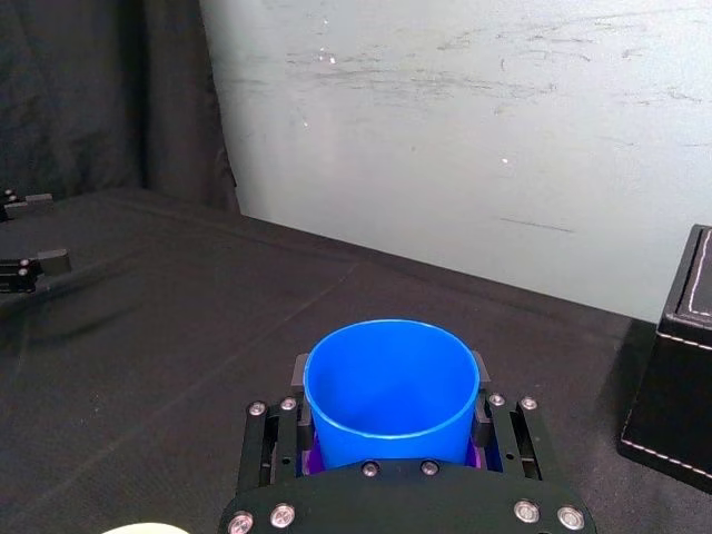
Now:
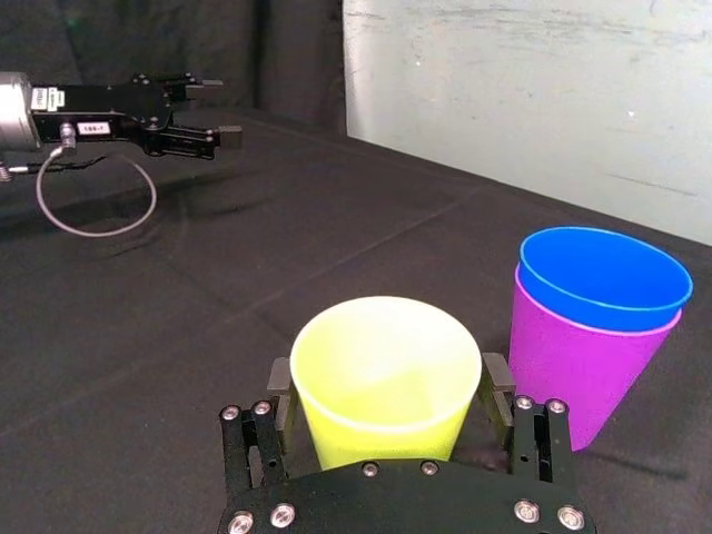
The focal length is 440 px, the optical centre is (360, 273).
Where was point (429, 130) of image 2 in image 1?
[327, 188]
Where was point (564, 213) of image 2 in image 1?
[438, 282]
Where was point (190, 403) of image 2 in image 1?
out of view
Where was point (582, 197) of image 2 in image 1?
[478, 241]
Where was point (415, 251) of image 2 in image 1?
[279, 357]
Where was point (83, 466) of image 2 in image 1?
out of view
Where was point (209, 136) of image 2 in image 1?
[24, 268]
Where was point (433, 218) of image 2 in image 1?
[305, 309]
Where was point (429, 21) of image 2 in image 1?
[309, 85]
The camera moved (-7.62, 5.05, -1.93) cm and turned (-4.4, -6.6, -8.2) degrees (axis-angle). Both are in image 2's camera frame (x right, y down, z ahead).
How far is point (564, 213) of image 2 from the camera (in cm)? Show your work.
Match in image 1: (438, 282)
Lens distortion: small
Corrected for the turn = (438, 282) rotated by (4.4, 6.6, 8.2) degrees = (492, 263)
Shift in x = 492 - 564 = -72 px
Pixels from centre = 492 - 360 = 132 px
Depth = (focal length * move right - pixels from centre * move ahead) / shift = (440 * (-7.62) - 132 * (-1.93)) / (-72) = (-3352.8 - (-254.76)) / (-72) = -3098.04 / (-72) = 43.0 cm
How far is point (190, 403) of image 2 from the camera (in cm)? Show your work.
Match in image 1: out of view, so can't triangulate
Estimated depth ~ 23.3 cm
